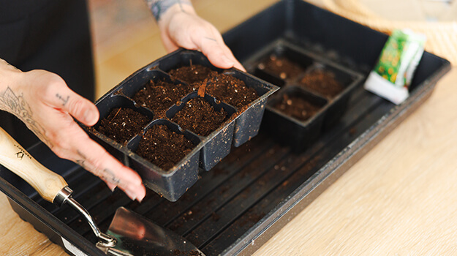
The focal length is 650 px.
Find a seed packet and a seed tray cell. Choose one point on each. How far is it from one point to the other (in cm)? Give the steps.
Seed packet: pixel (396, 66), depth ≈ 84.6 cm
Seed tray cell: pixel (291, 75), depth ≈ 90.2 cm
Offset in the image plane ≈ 13.2 cm
Depth offset = 90.2 - 84.6 = 5.6 cm
Distance = √(offset in the image plane² + depth offset²) = √(13.2² + 5.6²) = 14.3 cm
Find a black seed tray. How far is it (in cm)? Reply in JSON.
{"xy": [202, 144], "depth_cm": 60.5}
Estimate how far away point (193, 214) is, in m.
0.71
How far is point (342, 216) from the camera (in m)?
0.71
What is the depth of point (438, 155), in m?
0.79
